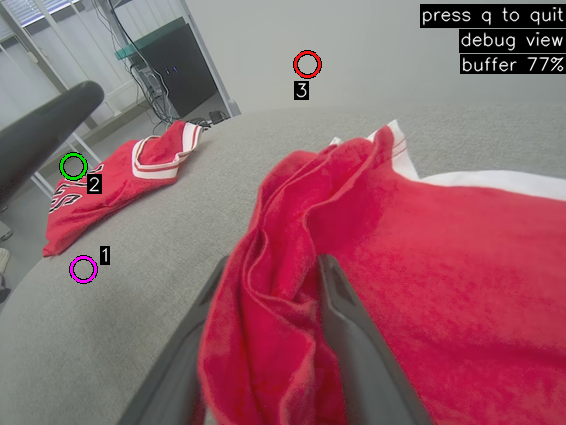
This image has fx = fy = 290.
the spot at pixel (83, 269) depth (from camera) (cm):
30
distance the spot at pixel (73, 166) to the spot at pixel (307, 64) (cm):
178
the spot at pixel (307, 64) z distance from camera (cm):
77
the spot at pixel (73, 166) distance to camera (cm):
184
